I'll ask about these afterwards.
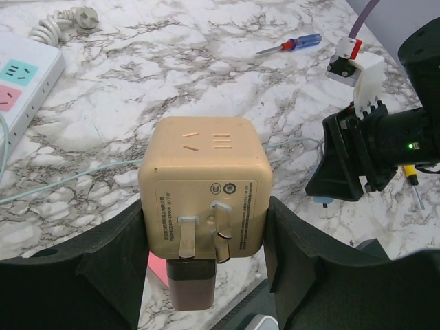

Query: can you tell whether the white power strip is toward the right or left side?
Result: left
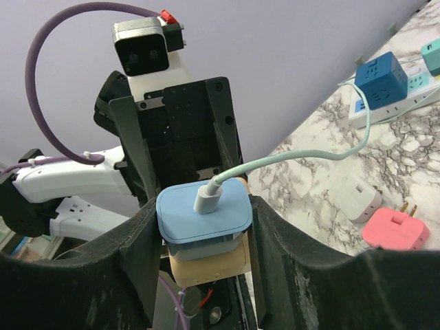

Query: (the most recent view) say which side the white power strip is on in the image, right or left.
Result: right
